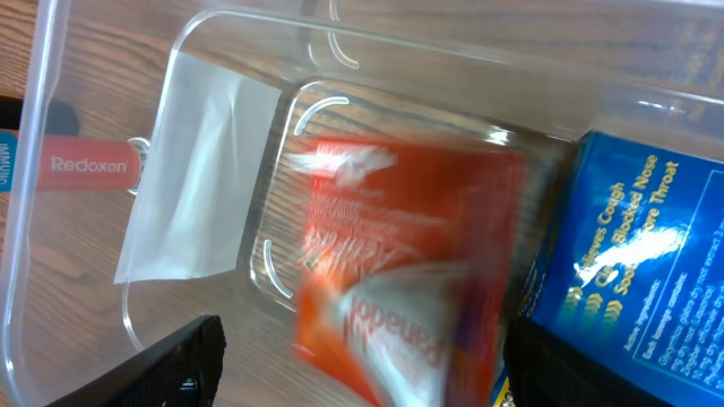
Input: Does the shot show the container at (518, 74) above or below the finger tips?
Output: above
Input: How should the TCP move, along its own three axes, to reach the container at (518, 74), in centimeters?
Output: 6.2 cm to the right, 5.7 cm up, 7.9 cm forward
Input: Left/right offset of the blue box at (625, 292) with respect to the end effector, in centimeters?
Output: 7.3 cm to the right
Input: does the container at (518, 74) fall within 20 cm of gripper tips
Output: yes
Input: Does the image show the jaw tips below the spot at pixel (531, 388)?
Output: no
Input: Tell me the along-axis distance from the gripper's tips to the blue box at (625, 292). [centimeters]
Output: 0.9 cm
